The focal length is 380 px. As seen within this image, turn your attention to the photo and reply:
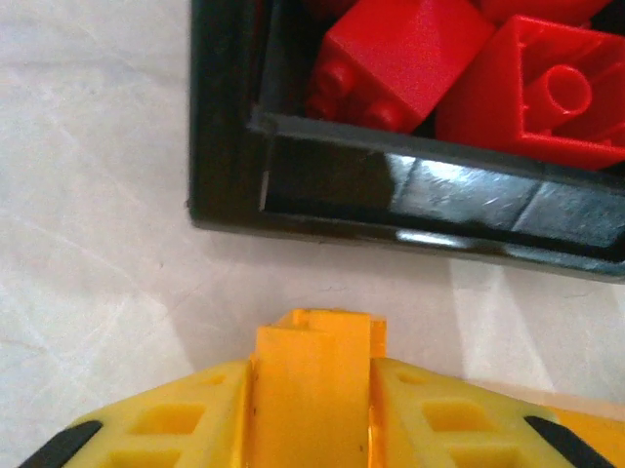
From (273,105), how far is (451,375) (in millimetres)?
100

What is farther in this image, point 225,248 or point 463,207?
point 225,248

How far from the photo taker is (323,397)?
0.08 meters

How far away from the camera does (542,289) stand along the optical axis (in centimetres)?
12.9

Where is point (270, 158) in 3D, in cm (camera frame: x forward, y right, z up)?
(7.4, -0.7, 1.5)

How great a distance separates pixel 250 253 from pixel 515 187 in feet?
0.23

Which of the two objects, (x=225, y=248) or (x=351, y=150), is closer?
(x=351, y=150)

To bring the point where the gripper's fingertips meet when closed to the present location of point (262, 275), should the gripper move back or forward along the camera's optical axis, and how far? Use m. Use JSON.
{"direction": "forward", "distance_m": 0.019}

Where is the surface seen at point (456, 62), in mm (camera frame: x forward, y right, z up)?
(95, 38, 43)

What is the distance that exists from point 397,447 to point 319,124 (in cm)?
6.0

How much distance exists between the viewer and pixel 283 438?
3.05 inches

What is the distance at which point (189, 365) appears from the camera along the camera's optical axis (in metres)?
0.10

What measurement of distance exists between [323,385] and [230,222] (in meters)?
0.04

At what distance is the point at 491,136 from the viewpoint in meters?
0.09

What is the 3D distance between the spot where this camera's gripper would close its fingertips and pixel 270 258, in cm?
3.7

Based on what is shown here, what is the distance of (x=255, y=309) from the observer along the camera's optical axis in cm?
11.0

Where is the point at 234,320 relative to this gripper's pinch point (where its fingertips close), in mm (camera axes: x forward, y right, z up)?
(15, -21, 11)

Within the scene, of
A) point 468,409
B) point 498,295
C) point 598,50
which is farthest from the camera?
point 498,295

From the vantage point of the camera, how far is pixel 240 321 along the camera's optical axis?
0.11m

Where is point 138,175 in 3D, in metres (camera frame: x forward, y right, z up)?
(0.111, -0.049, 0.017)

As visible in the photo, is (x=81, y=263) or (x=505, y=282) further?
(x=505, y=282)

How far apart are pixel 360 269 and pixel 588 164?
6.4 cm

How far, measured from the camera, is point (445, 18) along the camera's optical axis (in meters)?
0.10

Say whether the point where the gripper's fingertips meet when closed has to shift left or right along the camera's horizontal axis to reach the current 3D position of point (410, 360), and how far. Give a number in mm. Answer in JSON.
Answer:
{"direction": "right", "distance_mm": 31}

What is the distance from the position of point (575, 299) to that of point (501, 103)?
0.268 feet

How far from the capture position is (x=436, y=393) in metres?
0.07

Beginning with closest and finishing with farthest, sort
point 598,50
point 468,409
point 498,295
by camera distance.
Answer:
point 468,409
point 598,50
point 498,295
